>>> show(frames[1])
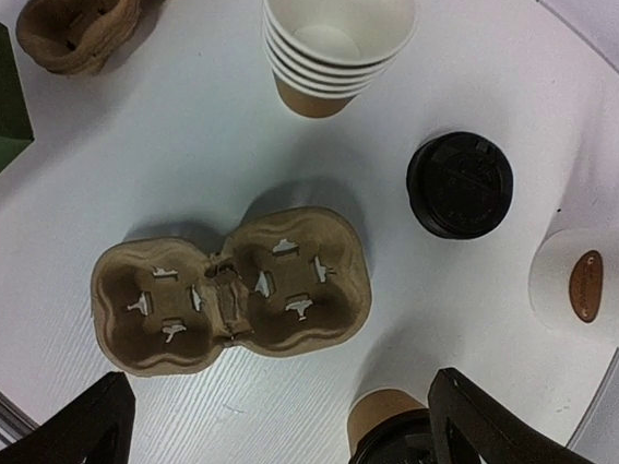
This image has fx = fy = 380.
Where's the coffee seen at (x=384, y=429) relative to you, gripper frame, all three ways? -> right: 68 mm, down: 137 mm, forward: 62 mm
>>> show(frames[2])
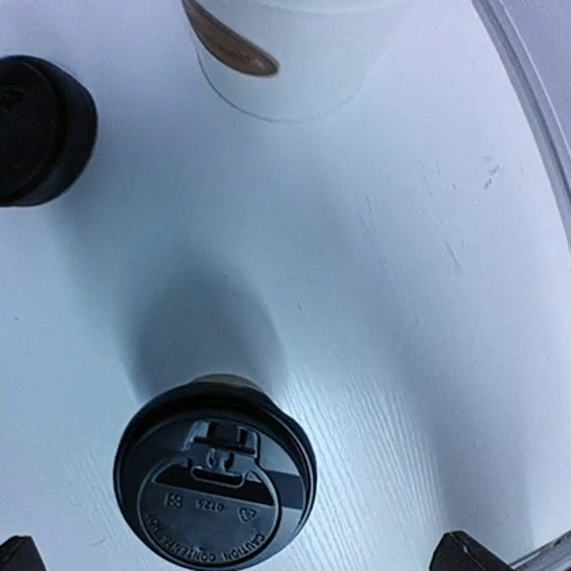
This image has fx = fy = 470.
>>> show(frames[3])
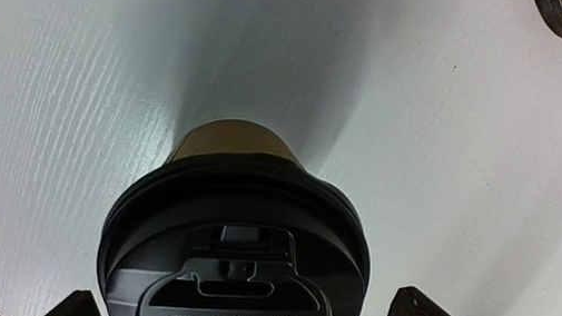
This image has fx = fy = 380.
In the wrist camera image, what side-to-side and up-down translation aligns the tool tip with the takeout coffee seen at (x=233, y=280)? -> left: 3 mm, up: 7 mm
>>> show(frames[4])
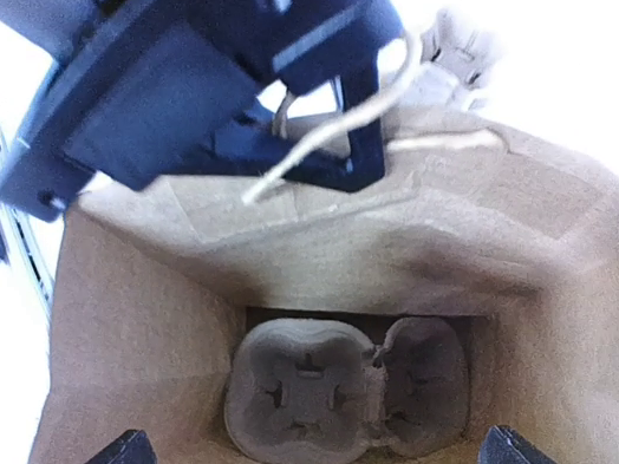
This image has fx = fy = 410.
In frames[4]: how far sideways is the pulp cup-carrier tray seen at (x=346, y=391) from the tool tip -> right: 22 mm
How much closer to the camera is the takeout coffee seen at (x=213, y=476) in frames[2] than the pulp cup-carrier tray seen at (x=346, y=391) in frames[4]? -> 97 mm
